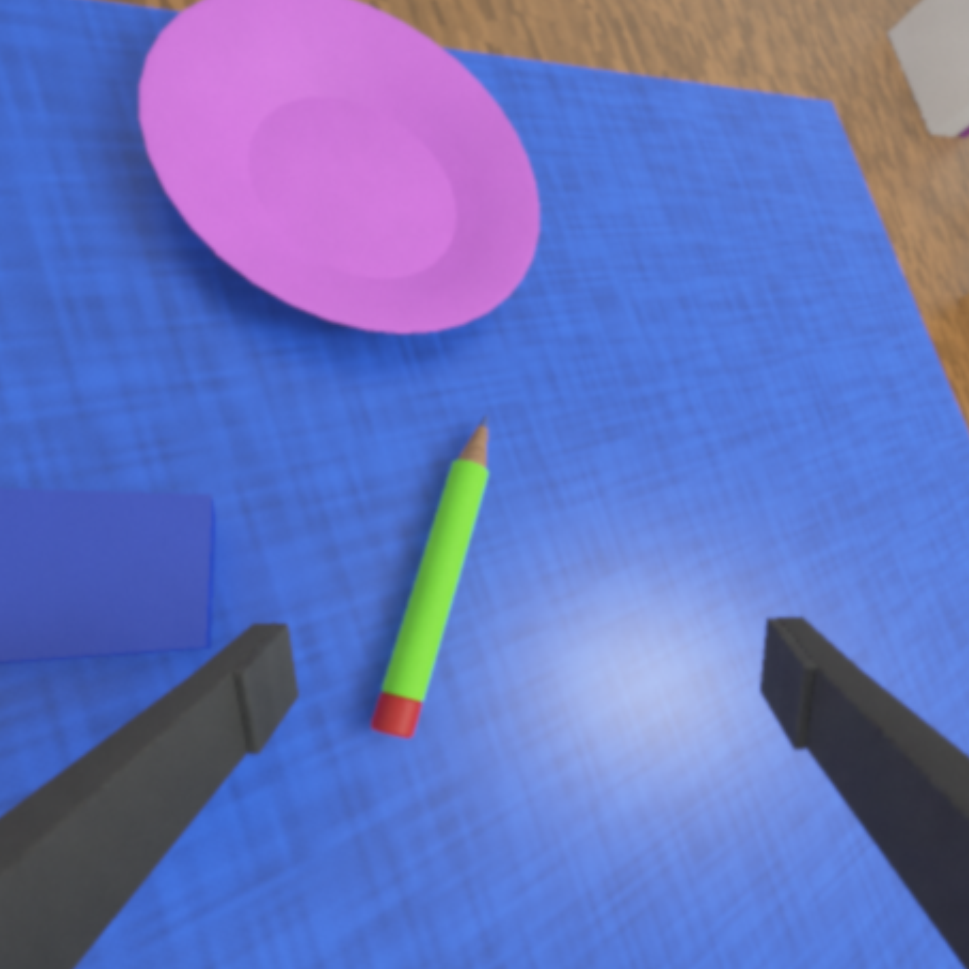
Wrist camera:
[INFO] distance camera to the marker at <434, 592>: 0.216 m
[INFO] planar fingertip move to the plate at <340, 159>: left 0.085 m and up 0.138 m
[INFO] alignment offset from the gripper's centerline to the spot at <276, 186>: left 0.105 m and up 0.123 m
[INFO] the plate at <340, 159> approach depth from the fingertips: 0.170 m
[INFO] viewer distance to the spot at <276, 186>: 0.236 m
